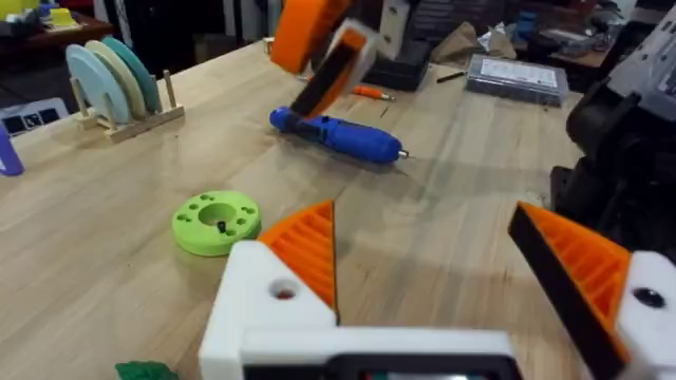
How far is the spot at 331,266 from where the picture was taken?
(A) 23.2 cm (B) 15.0 cm (C) 55.4 cm (D) 35.9 cm
Answer:
B
What's the z-distance of the spot at 559,196 from the camera?
(A) 47.1 cm (B) 103.6 cm (C) 21.5 cm
Answer:
A
The spot at 415,308 to the spot at 81,311, how far?
(A) 28.6 cm (B) 55.6 cm
Answer:
A
Need to know the nearer one: the spot at 141,98 or the spot at 415,308.
(A) the spot at 415,308 (B) the spot at 141,98
Answer:
A
